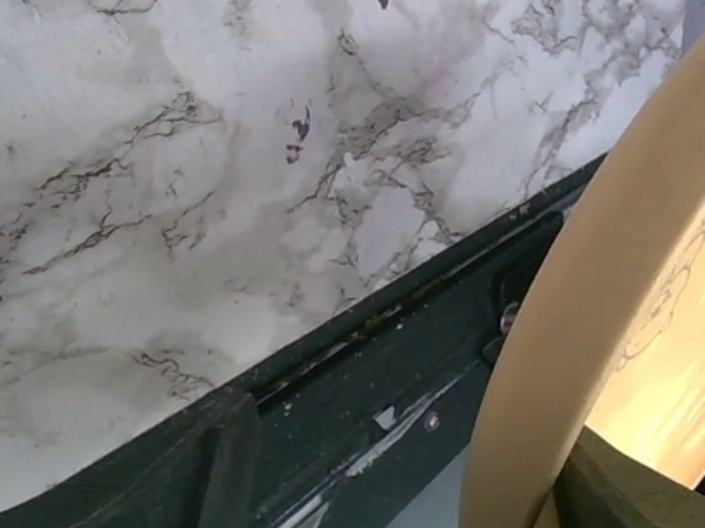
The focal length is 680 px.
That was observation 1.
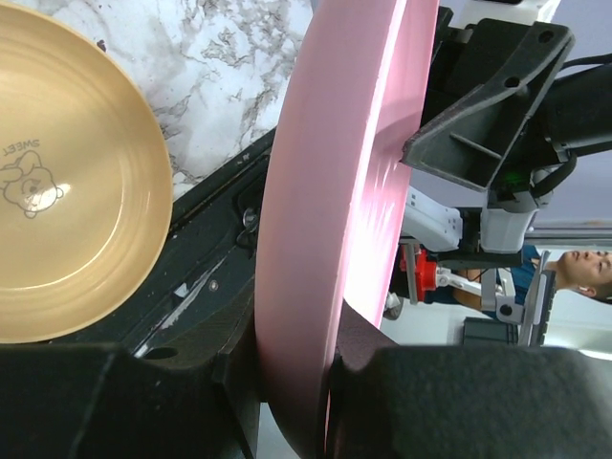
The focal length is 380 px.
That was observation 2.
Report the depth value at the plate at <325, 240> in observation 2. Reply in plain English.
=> In camera coordinates, the plate at <325, 240> in observation 2 has a depth of 7.3 centimeters.
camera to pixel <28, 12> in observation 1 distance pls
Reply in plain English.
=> The distance from the camera to pixel <28, 12> in observation 1 comes out to 21.6 centimeters.
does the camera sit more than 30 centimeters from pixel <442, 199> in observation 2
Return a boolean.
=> true
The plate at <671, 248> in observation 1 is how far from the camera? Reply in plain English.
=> The distance from the camera to the plate at <671, 248> in observation 1 is 9.0 centimeters.
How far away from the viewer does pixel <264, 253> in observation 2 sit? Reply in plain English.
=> Along the camera's viewing axis, pixel <264, 253> in observation 2 is 8.3 centimeters out.
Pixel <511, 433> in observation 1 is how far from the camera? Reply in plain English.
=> Pixel <511, 433> in observation 1 has a depth from the camera of 10.8 centimeters.
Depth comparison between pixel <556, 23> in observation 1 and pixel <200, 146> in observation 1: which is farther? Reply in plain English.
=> Seen from the camera, of pixel <556, 23> in observation 1 and pixel <200, 146> in observation 1 the further one is pixel <556, 23> in observation 1.
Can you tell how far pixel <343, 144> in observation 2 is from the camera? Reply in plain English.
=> The range from the camera to pixel <343, 144> in observation 2 is 7.1 centimeters.
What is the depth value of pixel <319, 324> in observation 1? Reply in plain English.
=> Pixel <319, 324> in observation 1 has a depth from the camera of 33.5 centimeters.
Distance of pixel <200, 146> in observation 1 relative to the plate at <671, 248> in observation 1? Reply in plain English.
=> The direct distance between the plate at <671, 248> in observation 1 and pixel <200, 146> in observation 1 works out to 20.8 centimeters.
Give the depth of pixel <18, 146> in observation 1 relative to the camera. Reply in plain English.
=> The range from the camera to pixel <18, 146> in observation 1 is 21.9 centimeters.
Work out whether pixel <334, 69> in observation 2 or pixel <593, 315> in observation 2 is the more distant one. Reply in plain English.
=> Between pixel <334, 69> in observation 2 and pixel <593, 315> in observation 2, the one lying at greater depth is pixel <593, 315> in observation 2.
